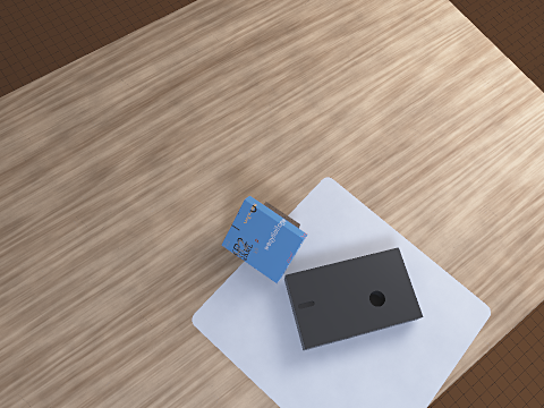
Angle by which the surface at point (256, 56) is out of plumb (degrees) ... 90°
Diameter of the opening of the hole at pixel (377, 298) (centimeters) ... 2.3 cm
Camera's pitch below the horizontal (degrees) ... 68°
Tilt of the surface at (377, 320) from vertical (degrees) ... 90°
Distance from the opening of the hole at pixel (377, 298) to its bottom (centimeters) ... 2.2 cm
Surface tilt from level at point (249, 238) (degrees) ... 48°
